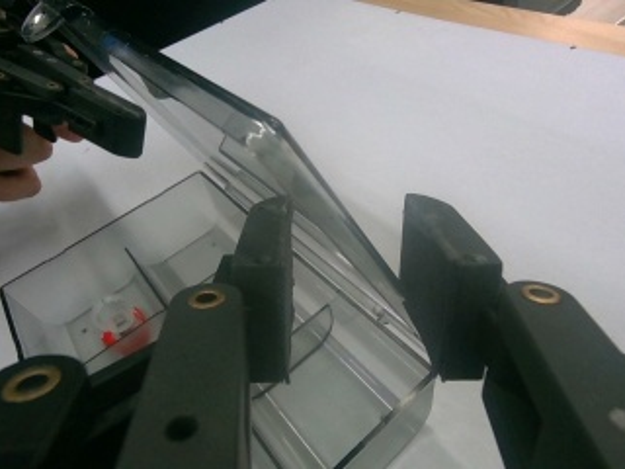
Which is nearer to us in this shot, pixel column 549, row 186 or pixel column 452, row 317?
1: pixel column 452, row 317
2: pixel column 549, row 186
1

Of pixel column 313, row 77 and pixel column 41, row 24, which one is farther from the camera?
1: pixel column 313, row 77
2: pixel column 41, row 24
1

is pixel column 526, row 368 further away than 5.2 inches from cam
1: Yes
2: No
2

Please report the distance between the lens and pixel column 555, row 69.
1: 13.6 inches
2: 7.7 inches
1

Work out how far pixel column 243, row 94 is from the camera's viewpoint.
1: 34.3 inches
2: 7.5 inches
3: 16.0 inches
3

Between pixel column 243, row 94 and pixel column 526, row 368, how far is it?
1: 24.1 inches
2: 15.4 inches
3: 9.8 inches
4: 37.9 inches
2

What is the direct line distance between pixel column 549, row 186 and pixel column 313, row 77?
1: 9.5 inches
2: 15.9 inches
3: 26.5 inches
1

